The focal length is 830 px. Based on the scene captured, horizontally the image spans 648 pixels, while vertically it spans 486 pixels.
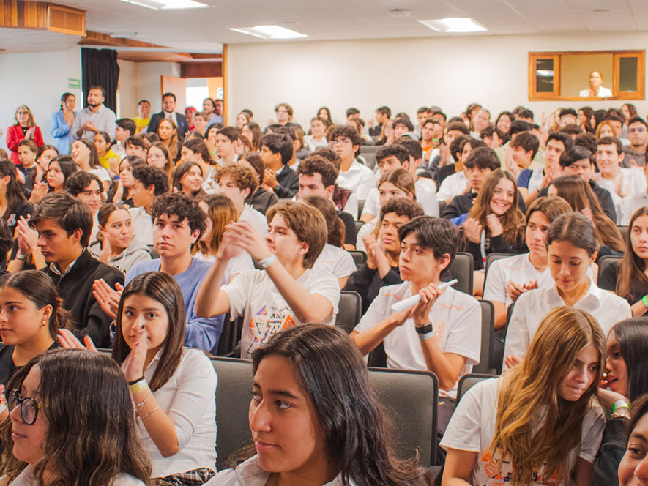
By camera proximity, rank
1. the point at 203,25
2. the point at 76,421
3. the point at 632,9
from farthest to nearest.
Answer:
1. the point at 203,25
2. the point at 632,9
3. the point at 76,421

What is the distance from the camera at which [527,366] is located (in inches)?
84.5

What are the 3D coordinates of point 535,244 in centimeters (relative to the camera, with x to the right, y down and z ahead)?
(96, 1, 370)

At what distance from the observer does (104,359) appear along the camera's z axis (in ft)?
6.18

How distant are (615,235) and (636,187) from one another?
2100 mm

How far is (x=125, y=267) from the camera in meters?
4.49

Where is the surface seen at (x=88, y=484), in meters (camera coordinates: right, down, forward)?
(-0.49, 0.50, 1.76)

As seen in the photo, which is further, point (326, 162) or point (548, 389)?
point (326, 162)

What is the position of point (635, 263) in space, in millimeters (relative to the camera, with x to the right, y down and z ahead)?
(1421, 94, 3715)

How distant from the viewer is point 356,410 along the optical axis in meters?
1.61

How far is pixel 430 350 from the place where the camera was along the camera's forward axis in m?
2.91

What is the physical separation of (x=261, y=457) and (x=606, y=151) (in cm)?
495

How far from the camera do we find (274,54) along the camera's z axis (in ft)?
47.0

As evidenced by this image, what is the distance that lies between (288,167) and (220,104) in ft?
29.2

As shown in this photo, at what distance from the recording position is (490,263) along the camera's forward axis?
13.0 feet

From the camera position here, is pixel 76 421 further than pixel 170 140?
No

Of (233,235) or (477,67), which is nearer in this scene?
(233,235)

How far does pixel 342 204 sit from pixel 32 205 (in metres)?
2.19

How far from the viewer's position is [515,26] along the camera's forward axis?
38.5ft

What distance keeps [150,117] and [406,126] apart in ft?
19.4

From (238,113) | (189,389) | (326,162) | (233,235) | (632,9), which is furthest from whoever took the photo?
(238,113)

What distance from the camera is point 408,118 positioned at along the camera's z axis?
9.50 m

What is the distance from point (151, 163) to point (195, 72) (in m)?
11.9
